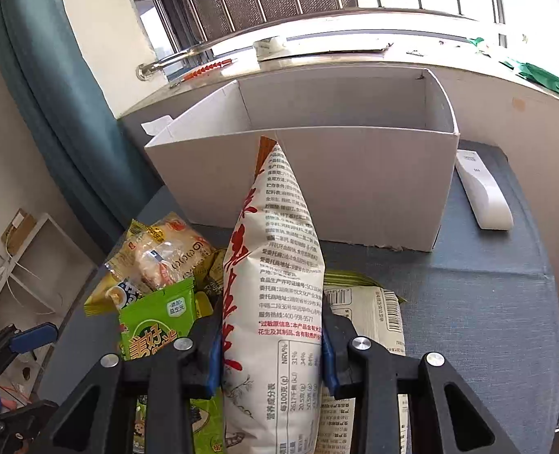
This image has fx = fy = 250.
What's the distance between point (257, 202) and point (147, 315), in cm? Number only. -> 13.0
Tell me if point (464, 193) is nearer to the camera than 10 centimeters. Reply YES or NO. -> NO.
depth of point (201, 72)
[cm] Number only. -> 60.4
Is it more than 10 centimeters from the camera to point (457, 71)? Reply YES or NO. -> YES.
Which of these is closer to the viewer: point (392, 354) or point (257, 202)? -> point (392, 354)
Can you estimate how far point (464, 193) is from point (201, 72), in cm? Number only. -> 70.8
